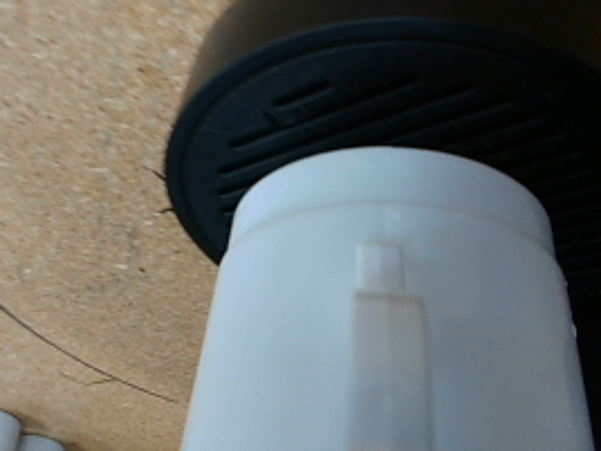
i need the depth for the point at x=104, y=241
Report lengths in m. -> Approximately 0.257 metres.
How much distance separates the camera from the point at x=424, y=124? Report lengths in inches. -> 5.7 inches from the camera.
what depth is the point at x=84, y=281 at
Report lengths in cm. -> Its depth is about 28.4 centimetres.
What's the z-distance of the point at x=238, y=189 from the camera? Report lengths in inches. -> About 6.7 inches.
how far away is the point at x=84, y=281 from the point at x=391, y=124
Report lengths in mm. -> Estimated: 181 millimetres.
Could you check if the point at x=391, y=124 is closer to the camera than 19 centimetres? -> Yes.
